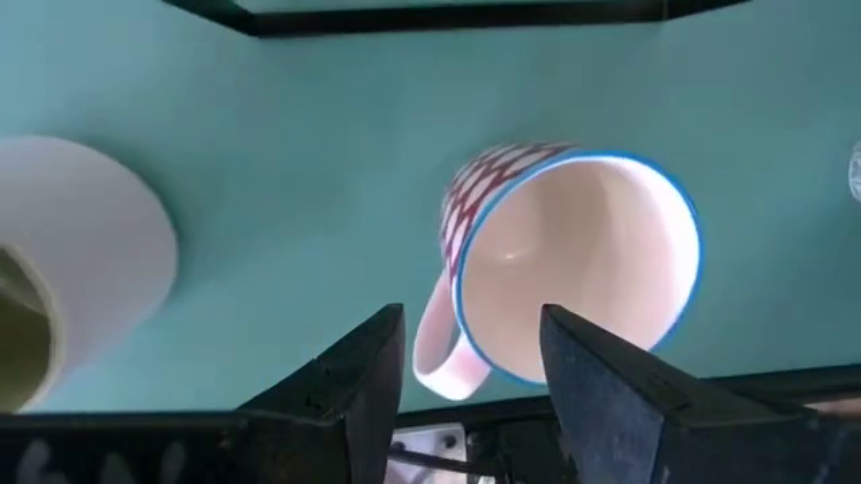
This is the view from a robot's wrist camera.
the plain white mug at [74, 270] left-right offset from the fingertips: Left 13.6cm
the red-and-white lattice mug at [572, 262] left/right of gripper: Right
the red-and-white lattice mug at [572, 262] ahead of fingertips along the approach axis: 9.1cm
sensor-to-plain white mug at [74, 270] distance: 15.0cm
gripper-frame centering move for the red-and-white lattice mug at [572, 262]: Right 5.4cm and down 2.1cm
